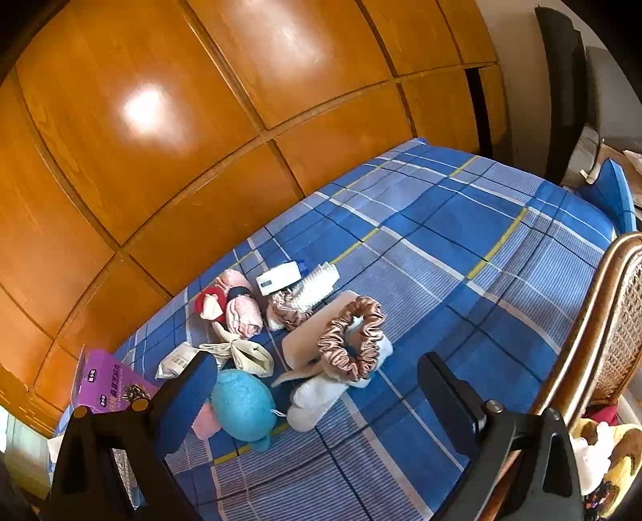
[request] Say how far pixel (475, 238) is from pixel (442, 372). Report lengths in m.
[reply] 0.255
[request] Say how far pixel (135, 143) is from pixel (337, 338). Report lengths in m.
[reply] 0.475
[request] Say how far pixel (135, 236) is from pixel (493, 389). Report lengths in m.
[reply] 0.600
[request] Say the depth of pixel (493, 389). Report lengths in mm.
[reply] 148
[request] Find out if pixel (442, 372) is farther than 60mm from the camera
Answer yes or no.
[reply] yes
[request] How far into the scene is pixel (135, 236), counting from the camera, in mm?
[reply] 403
